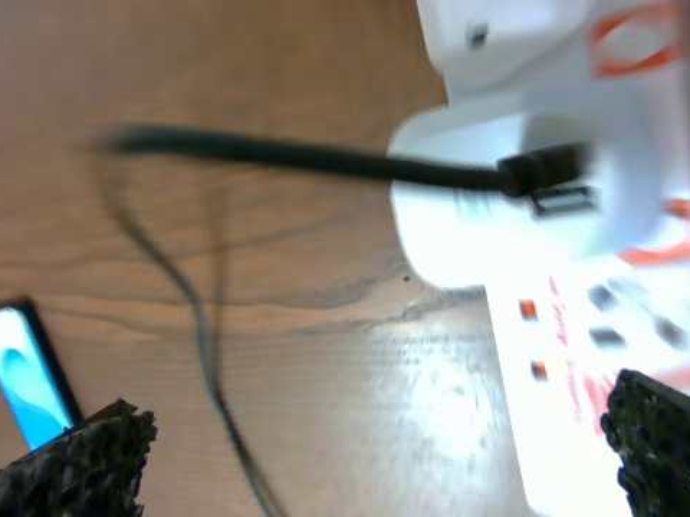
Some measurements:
[INFO] fingertips to the phone along approach axis (cm): 21
[INFO] the phone left-right relation to gripper: left
